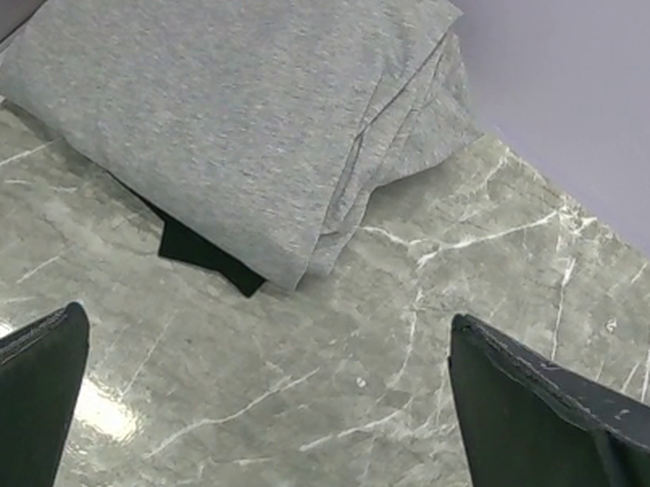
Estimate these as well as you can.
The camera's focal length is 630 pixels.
estimated 3D distance, the spot at pixel (279, 355) to the spot at pixel (552, 407): 36.3 cm
shallower of the spot at pixel (279, 355) and the spot at pixel (552, 407): The spot at pixel (552, 407)
depth reading for the spot at pixel (52, 299): 39.9 cm
